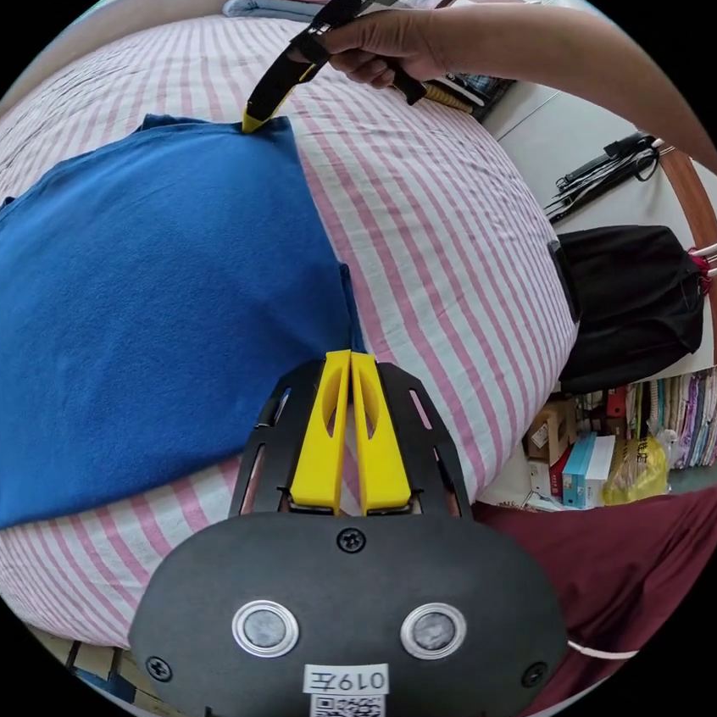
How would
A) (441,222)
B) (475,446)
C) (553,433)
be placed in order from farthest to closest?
(553,433) → (441,222) → (475,446)

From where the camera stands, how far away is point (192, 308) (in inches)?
5.30

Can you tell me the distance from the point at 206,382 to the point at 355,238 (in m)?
0.184

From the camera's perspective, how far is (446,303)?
24.8 cm

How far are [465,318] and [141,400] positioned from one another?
0.309m

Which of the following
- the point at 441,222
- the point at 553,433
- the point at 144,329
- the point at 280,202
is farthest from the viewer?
the point at 553,433

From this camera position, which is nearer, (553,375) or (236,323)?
(236,323)

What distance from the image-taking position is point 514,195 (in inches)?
16.01

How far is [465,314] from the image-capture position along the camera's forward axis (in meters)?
0.257

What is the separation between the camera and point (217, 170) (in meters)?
0.143

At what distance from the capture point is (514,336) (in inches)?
11.41

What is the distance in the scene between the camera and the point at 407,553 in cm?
4.5

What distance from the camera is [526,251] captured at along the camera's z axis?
1.207 ft

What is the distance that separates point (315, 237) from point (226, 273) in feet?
0.247

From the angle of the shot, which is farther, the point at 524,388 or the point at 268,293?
the point at 524,388

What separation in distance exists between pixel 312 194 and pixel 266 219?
0.081 meters

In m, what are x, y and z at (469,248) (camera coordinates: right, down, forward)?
(0.151, -0.147, 0.284)

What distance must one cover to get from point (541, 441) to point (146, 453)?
1.826 m

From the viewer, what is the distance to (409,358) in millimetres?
216

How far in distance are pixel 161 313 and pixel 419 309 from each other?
223 millimetres

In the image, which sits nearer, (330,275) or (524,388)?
(330,275)

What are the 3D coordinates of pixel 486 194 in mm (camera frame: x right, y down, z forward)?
(240, -299, 343)

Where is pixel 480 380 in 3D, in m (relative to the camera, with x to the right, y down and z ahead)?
(0.136, 0.024, 0.245)
